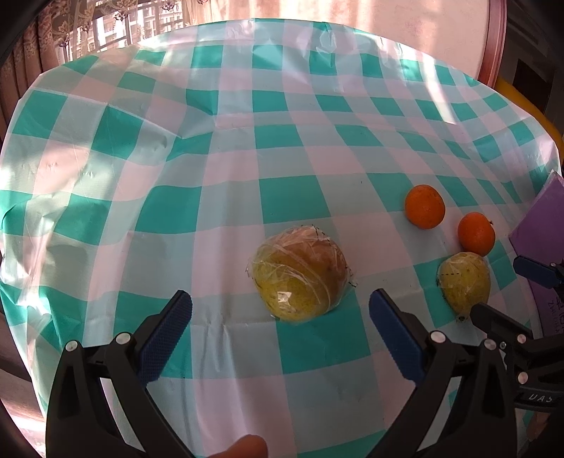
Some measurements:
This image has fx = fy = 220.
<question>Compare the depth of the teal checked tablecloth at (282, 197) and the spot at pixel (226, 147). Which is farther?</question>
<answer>the spot at pixel (226, 147)</answer>
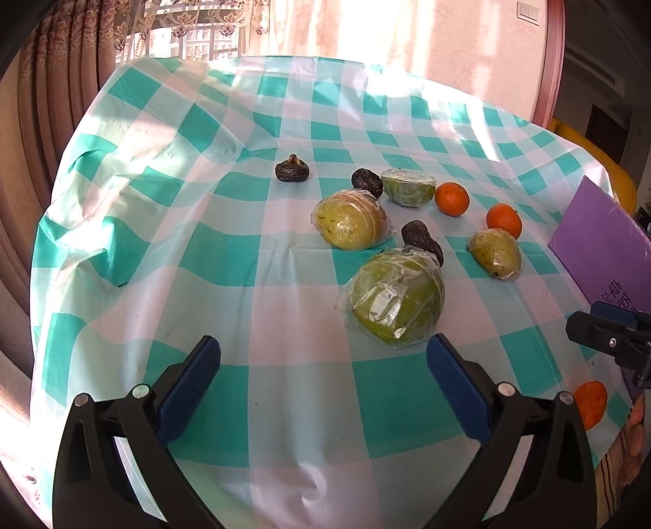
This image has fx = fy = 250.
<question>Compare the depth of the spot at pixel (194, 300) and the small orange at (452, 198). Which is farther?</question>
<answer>the small orange at (452, 198)</answer>
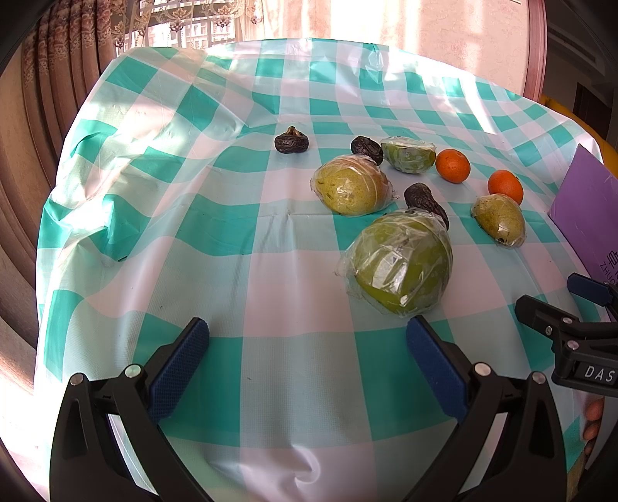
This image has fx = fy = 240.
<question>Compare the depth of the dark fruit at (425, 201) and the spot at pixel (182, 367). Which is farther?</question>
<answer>the dark fruit at (425, 201)</answer>
